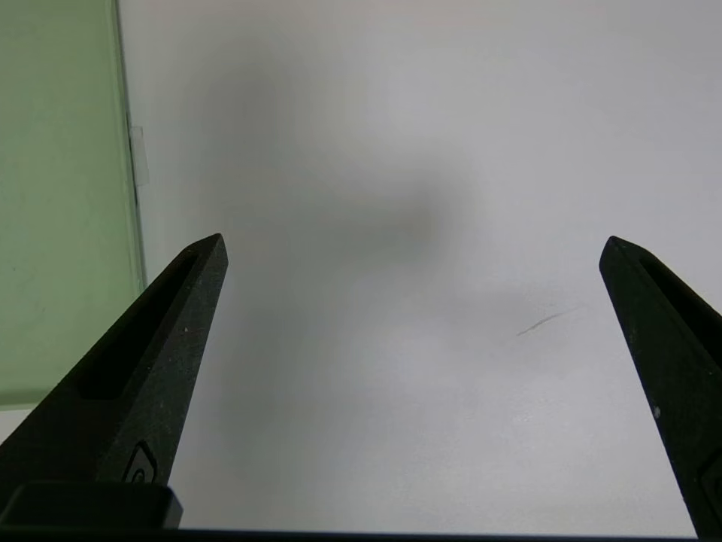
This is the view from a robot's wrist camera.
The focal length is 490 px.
1. Say the depth of the green tray at (19, 226).
a: 2.8 inches
b: 10.2 inches
c: 6.6 inches
d: 4.3 inches
b
2. Compute the depth of point (659, 47) in camera coordinates.
a: 9.3 inches
b: 15.5 inches
c: 5.6 inches
a
3. What's the camera's distance to point (635, 415)?
a: 14.0 inches
b: 9.5 inches
b
4. Compute the depth of point (508, 451) in camera coordinates.
a: 9.7 inches
b: 16.6 inches
c: 28.6 inches
d: 49.2 inches
a
5. Let me know the depth of point (605, 147).
a: 24.7 inches
b: 9.4 inches
c: 15.2 inches
d: 5.8 inches
b
6. Tell me how far into the scene point (215, 164) sits, measured from the camera.
a: 10.0 inches
b: 6.9 inches
a
7. Can you tell if point (268, 177) is more than 20 inches away from the camera?
a: Yes
b: No
b
8. What distance is point (309, 429) from the camera at?
a: 16.0 inches
b: 9.9 inches
b
